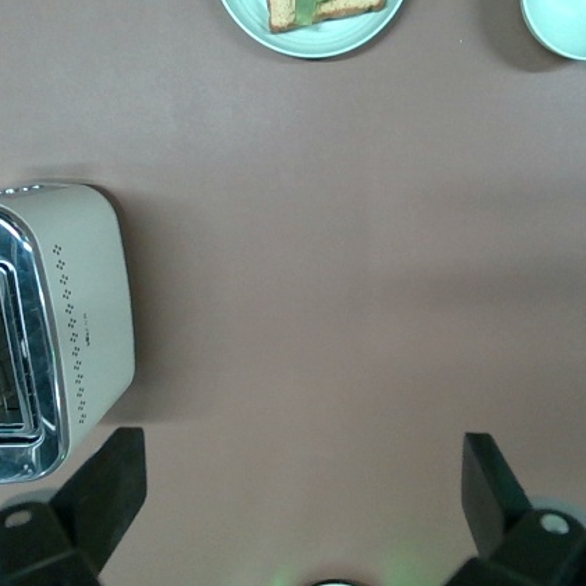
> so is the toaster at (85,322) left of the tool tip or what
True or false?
True
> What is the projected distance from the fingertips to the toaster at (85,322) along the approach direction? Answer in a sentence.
Only counting the approach direction, the toaster at (85,322) is forward of the fingertip plane by 13.0 inches.
